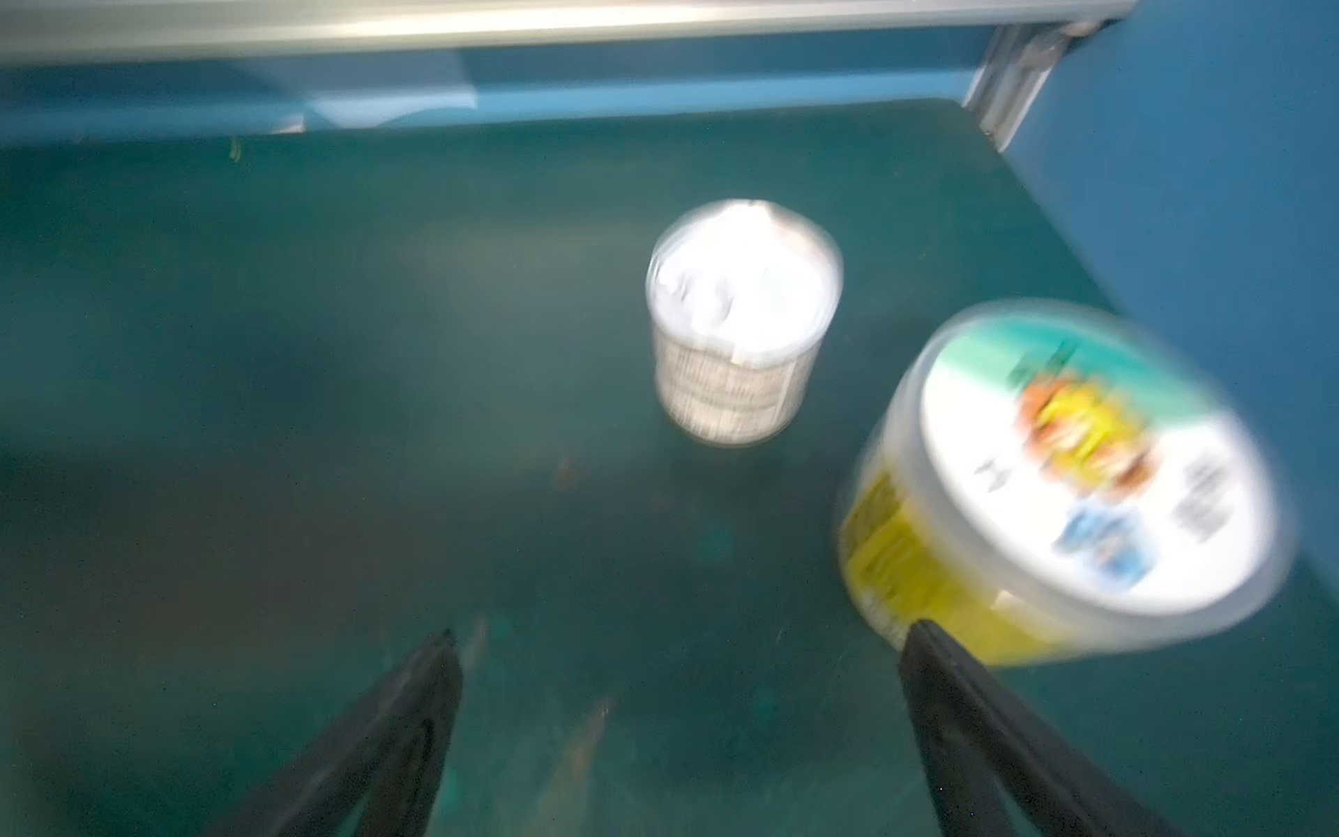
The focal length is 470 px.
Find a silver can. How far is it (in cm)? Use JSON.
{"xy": [746, 266], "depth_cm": 20.0}
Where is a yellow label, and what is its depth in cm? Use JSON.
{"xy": [904, 588], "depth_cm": 15.1}
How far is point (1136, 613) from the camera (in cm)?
10.4
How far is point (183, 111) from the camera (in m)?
0.34
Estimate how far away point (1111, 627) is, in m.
0.11
